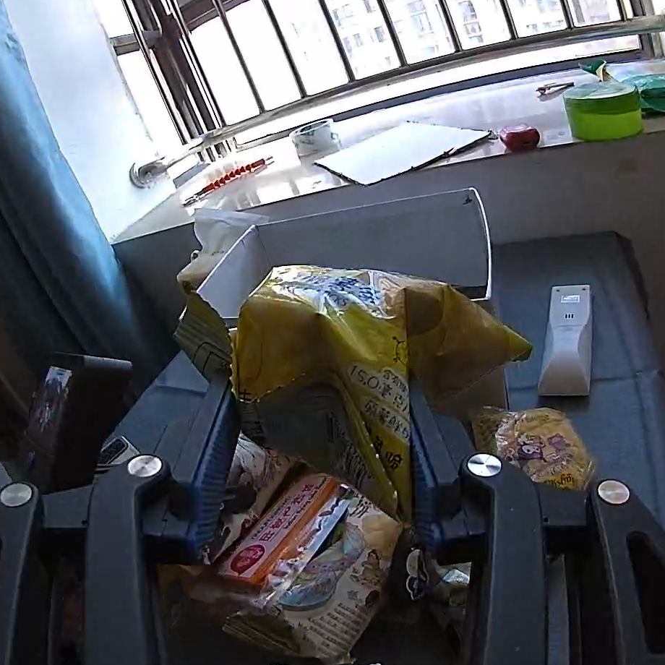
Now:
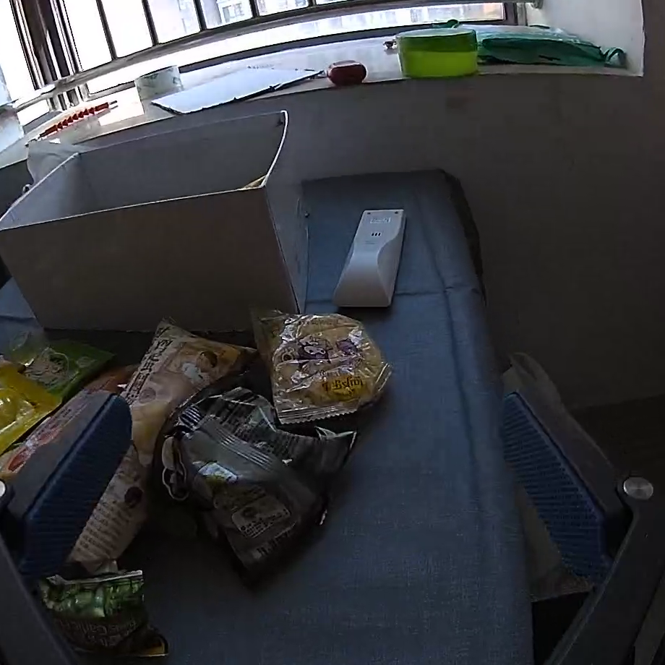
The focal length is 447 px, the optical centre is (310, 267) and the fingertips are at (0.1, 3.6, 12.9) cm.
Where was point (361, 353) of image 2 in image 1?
[570, 448]
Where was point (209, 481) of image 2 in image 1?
[451, 586]
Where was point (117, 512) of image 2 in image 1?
[357, 614]
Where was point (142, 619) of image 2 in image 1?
out of view
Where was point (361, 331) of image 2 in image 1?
[567, 425]
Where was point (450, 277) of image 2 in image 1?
[639, 359]
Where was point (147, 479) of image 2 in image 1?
[386, 582]
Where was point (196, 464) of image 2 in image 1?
[440, 572]
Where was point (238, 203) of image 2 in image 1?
[467, 314]
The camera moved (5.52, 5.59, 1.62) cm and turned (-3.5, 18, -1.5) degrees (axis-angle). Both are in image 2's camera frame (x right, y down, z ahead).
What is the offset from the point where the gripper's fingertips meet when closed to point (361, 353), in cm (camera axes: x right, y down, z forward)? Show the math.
Same point in image 1: (570, 448)
Lens distortion: too large to triangulate
Estimated depth ~ 28.0 cm
Right of the camera ~ 3.3 cm
Down from the camera ~ 5.5 cm
Offset = (right, down, depth) - fingertips = (3.3, 5.5, 28.0) - (0.1, 3.6, 12.9) = (3.2, 1.9, 15.1) cm
If I closed now, would that point be between the fingertips? no
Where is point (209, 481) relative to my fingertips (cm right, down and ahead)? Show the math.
Same point in image 1: (451, 586)
Lens distortion: too large to triangulate
Estimated depth ~ 18.5 cm
Right of the camera ~ -4.6 cm
Down from the camera ~ 9.8 cm
Offset = (right, down, depth) - fingertips = (-4.6, 9.8, 18.5) - (0.1, 3.6, 12.9) = (-4.7, 6.2, 5.6) cm
If I closed now, would that point be between the fingertips? no
